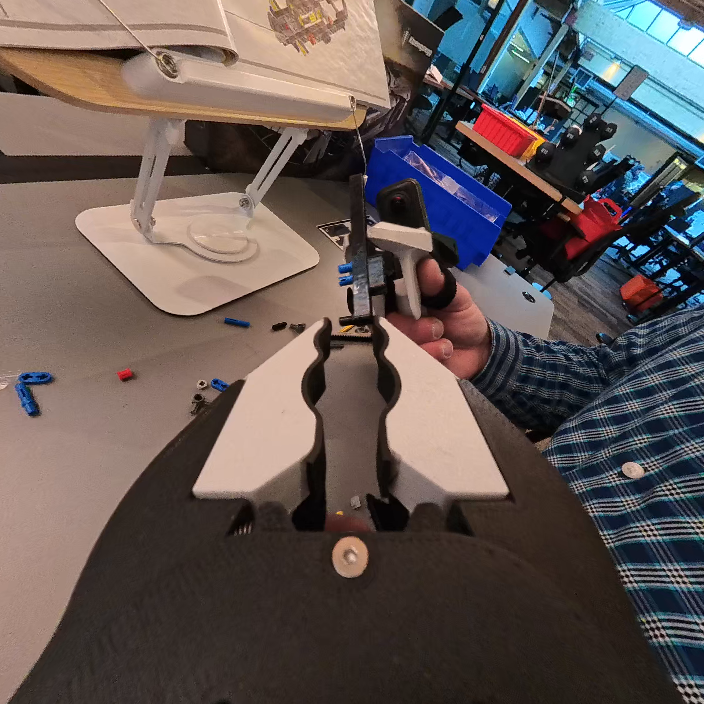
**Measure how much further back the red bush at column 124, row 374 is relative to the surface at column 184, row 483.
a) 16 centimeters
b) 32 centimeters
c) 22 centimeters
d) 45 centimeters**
a) 16 centimeters

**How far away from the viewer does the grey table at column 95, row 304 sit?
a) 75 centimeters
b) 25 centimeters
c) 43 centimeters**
b) 25 centimeters

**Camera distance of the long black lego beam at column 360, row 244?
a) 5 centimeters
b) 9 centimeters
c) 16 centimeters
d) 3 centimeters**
c) 16 centimeters

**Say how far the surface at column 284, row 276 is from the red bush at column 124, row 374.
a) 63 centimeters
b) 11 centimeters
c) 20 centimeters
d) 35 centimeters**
c) 20 centimeters

